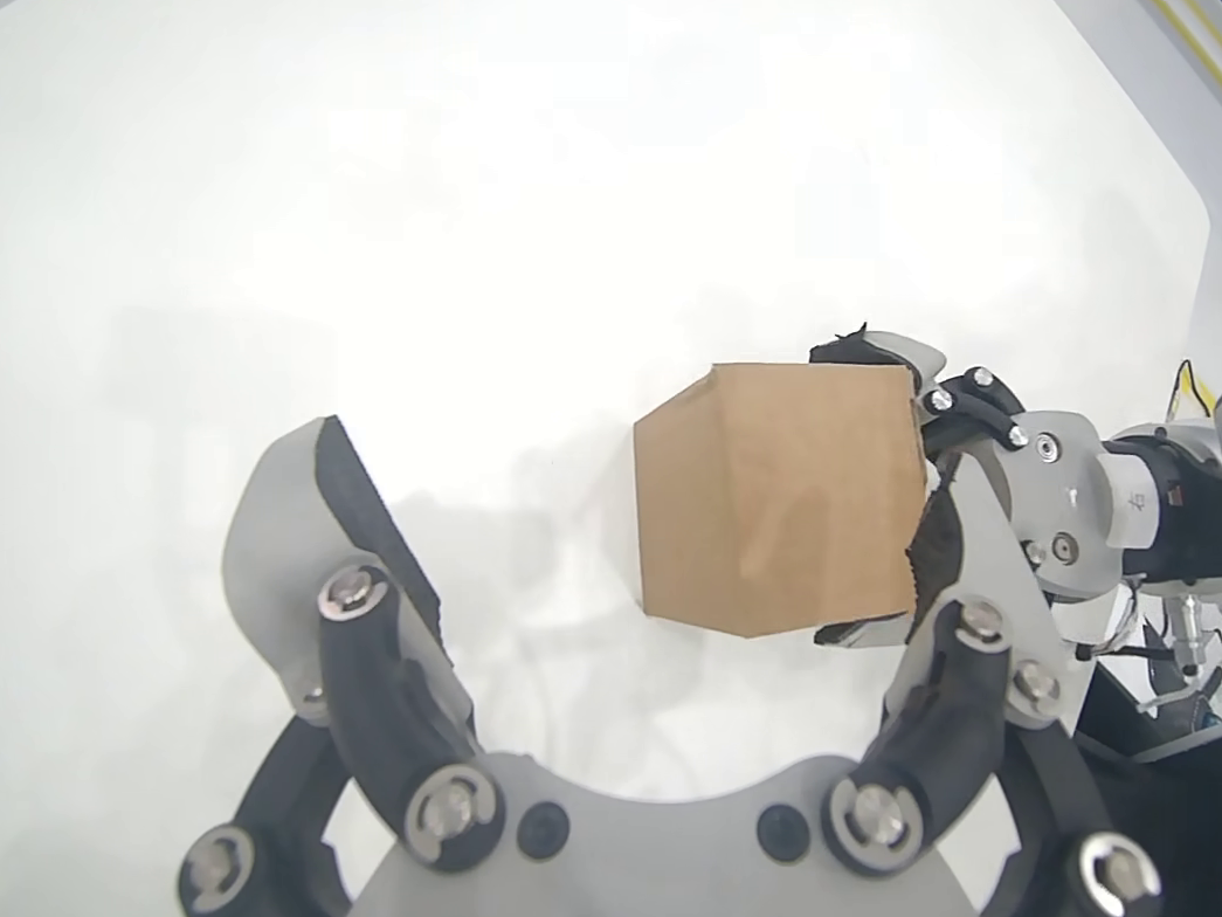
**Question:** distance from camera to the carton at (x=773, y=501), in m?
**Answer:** 0.168 m

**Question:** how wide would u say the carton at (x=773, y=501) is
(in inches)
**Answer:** 4.2 in

